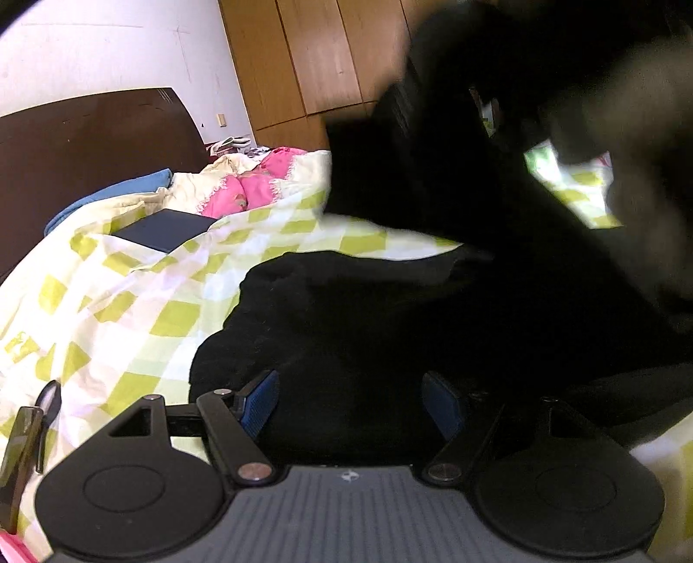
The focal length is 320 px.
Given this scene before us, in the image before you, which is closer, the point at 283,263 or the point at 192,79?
the point at 283,263

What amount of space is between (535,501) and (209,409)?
3.42 inches

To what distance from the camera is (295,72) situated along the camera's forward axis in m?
1.861

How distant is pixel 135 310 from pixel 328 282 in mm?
270

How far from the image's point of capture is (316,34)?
1.691 m

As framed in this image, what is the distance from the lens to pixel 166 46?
43.46 inches

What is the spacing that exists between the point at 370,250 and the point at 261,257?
14.6cm

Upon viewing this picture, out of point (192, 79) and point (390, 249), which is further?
point (192, 79)

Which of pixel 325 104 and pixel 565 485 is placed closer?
pixel 565 485

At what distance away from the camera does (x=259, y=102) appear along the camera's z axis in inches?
78.86

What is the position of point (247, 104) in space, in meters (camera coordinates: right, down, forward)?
(-0.740, -1.439, 2.011)

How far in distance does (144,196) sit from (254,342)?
0.629 meters

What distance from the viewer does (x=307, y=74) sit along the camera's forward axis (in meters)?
1.868

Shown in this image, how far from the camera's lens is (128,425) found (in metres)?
0.073

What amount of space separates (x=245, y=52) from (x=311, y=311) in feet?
8.173

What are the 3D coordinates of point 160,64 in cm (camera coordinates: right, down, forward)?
(-91.7, -115.0, 107.9)

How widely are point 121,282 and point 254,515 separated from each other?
0.475 meters

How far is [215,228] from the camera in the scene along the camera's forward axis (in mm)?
609

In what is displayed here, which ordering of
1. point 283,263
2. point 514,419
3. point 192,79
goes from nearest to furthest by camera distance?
point 514,419 < point 283,263 < point 192,79

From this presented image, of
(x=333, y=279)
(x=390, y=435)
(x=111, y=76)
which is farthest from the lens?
(x=111, y=76)

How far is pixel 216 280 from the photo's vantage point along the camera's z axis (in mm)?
379

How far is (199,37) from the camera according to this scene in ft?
4.518

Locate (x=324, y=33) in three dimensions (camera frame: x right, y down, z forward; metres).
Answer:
(-0.160, -1.834, 1.684)
